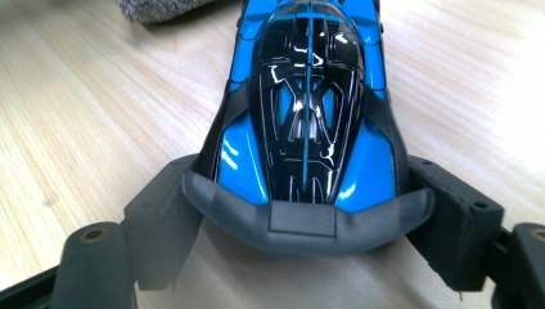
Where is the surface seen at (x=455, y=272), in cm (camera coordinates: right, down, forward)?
(4.3, 2.7, 6.4)

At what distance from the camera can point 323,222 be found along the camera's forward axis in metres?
0.063

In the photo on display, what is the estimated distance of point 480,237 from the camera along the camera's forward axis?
2.42 inches

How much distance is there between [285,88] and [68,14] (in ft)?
0.583

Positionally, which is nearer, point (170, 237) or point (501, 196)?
point (170, 237)

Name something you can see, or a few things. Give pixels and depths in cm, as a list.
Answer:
- glossy blue-and-black toy car [309,108]: 8.1 cm

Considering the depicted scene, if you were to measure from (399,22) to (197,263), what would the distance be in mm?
165

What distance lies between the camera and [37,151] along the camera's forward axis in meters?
0.126

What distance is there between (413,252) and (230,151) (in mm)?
74

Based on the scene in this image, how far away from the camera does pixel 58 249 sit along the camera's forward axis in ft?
0.342

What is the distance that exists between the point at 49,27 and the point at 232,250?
18.1 cm

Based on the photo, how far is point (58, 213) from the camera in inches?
4.38

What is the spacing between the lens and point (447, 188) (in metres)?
0.068

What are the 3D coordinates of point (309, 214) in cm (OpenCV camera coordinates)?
(0.8, 1.4, 6.4)

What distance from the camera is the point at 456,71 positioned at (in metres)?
0.140

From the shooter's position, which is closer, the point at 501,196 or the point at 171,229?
the point at 171,229

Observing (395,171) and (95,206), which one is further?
(95,206)

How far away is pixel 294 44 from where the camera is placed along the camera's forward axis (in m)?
0.091
